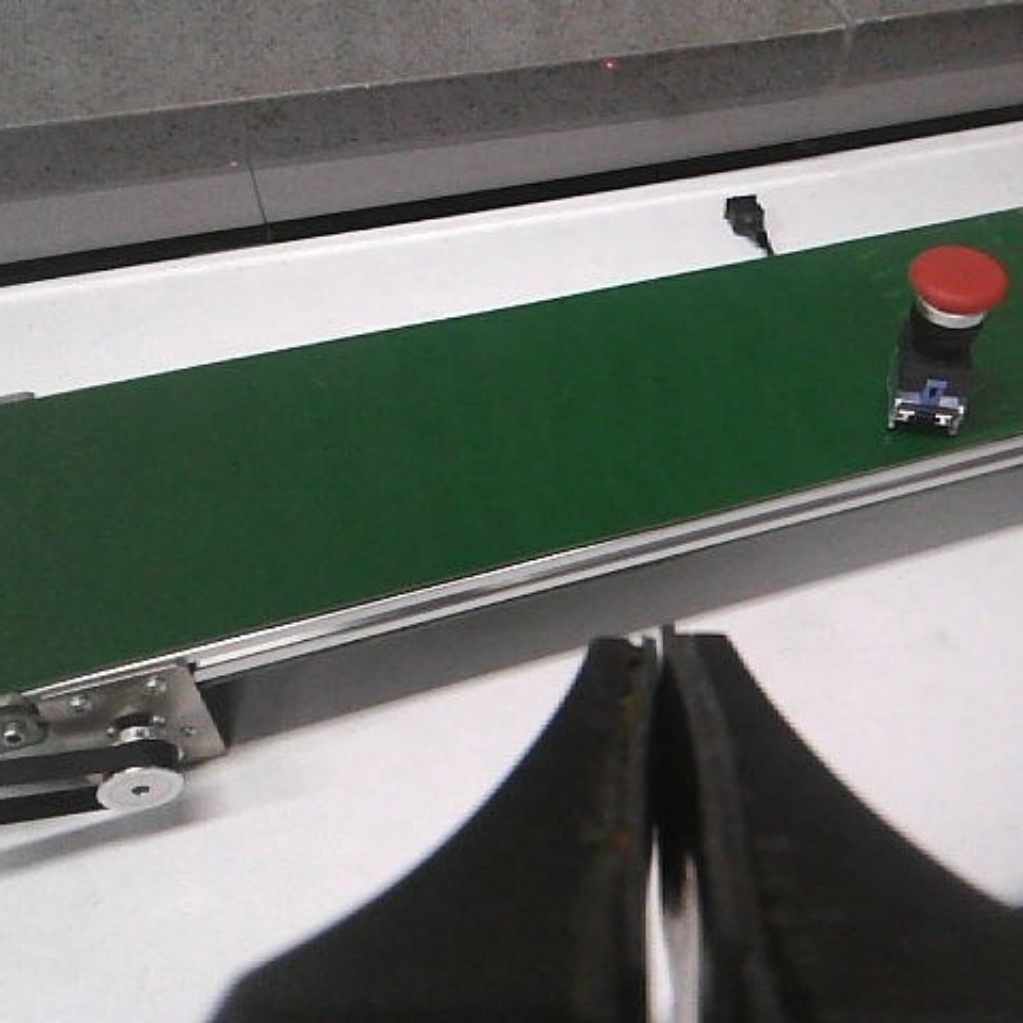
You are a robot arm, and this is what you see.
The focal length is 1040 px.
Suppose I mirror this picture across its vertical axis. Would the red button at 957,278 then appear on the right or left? left
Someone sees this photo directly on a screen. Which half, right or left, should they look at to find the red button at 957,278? right
